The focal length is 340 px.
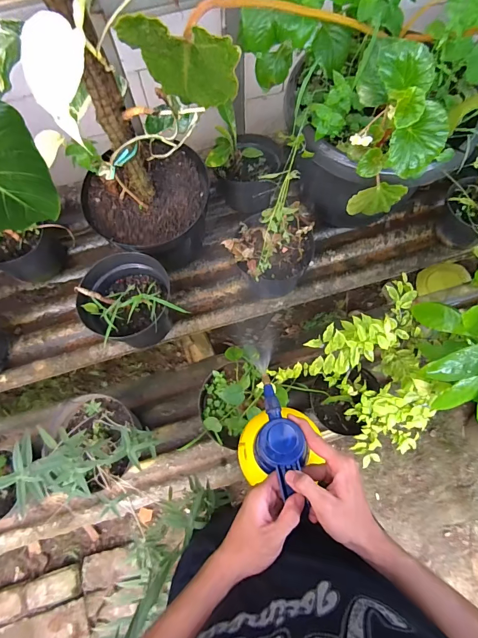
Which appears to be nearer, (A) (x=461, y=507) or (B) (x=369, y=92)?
(B) (x=369, y=92)

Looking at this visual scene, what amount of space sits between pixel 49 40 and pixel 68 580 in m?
1.662

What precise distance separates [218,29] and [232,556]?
50.56 inches

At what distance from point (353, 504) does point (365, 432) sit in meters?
0.511

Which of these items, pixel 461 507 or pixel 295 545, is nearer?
pixel 295 545

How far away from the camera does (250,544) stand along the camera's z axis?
370 mm

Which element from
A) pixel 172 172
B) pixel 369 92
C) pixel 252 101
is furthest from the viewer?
pixel 252 101

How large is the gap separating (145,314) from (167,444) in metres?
0.471

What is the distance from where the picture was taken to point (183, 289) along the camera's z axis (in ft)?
2.806

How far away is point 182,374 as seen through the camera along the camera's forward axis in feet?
3.522

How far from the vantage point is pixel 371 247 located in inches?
34.84

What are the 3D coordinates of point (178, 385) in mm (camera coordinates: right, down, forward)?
(-187, 205, 1066)

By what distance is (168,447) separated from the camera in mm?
1011

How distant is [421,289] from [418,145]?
133.7 centimetres

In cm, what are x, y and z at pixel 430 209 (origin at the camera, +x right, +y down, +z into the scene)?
(51.0, -29.2, 91.8)

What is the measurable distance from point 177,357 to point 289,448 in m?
1.276

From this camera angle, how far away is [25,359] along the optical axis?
2.708 feet

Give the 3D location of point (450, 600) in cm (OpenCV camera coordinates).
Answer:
(20.4, 27.1, 33.2)

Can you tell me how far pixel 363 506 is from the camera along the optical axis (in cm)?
37.6

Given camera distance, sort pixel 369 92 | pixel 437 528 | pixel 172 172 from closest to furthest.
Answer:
1. pixel 369 92
2. pixel 172 172
3. pixel 437 528

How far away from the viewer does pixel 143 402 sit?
1.065 metres

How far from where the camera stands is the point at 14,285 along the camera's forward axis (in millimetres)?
876

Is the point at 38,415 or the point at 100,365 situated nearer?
the point at 38,415
